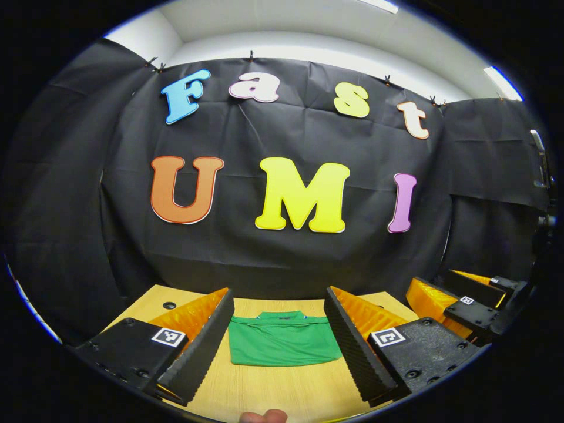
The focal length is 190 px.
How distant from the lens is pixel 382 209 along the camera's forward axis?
2.268 feet

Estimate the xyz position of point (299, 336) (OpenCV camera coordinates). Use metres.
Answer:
(0.050, 0.423, 0.440)

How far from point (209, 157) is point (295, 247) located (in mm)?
511

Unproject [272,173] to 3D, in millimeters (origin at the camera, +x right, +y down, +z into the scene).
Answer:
(-36, -161, 677)

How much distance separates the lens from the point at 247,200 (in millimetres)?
674

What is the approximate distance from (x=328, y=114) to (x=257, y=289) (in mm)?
900

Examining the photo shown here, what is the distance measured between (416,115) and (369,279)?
99.2 centimetres

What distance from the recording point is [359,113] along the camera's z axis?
0.74 metres

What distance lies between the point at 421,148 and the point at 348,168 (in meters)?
0.46

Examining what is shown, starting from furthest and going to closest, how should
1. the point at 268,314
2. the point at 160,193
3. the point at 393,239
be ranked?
1. the point at 393,239
2. the point at 160,193
3. the point at 268,314

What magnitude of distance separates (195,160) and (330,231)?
24.03 inches

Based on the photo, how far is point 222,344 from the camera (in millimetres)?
377

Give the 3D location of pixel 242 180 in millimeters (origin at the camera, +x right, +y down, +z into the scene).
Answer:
(-147, -132, 676)

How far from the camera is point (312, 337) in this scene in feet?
1.43

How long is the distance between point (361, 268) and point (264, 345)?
0.52 m

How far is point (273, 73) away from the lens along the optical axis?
705mm

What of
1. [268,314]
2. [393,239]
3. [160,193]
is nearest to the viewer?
[268,314]

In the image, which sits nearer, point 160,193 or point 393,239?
point 160,193

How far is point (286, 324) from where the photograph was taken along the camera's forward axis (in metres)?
0.51

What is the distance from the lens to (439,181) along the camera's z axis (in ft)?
2.29

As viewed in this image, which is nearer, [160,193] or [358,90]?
[160,193]

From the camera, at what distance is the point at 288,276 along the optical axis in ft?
2.24

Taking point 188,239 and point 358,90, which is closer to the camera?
point 188,239
